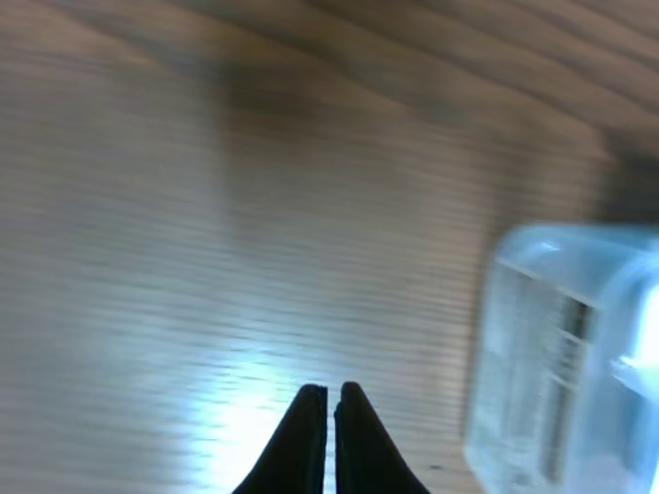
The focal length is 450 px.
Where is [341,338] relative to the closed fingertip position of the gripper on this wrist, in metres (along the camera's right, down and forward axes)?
(0.007, 0.003, 0.084)

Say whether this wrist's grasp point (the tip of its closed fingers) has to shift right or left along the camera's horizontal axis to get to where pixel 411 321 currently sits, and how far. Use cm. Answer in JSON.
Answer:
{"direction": "right", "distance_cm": 3.6}

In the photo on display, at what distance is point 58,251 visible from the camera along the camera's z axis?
155 mm

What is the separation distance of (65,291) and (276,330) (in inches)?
3.08

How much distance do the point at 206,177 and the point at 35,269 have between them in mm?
69

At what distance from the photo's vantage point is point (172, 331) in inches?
6.61

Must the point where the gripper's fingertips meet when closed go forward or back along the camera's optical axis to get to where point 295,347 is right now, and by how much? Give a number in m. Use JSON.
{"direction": "forward", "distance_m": 0.082}

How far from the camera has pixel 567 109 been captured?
0.573 feet

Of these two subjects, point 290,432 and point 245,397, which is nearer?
point 290,432

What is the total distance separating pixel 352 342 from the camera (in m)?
0.180

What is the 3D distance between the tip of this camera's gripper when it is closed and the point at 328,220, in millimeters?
86

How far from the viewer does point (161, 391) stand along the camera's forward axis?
172mm

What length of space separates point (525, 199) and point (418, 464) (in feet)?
0.405

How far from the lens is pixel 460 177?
0.569ft

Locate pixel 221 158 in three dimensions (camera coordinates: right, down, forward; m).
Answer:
(-0.038, -0.031, 0.158)

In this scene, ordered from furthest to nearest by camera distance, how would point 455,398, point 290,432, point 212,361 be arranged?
1. point 455,398
2. point 212,361
3. point 290,432

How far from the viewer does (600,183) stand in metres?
0.183

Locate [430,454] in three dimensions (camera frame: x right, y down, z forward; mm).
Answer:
(45, 92, 198)

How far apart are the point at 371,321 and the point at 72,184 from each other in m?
0.121

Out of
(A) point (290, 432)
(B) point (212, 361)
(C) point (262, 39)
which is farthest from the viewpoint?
(B) point (212, 361)

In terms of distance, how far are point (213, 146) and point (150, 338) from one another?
0.076 metres

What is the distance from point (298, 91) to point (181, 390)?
0.122 m

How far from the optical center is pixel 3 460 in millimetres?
168

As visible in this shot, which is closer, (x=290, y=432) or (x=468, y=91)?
(x=290, y=432)

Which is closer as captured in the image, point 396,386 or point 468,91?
point 468,91

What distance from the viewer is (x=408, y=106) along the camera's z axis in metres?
0.165

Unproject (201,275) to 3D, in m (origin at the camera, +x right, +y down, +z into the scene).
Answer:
(-0.048, 0.010, 0.165)
